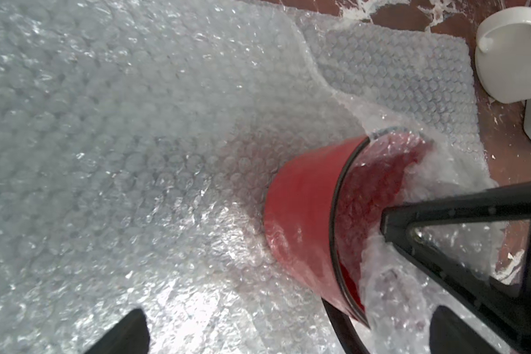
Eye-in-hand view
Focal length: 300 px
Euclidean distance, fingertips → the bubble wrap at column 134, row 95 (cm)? 14.5
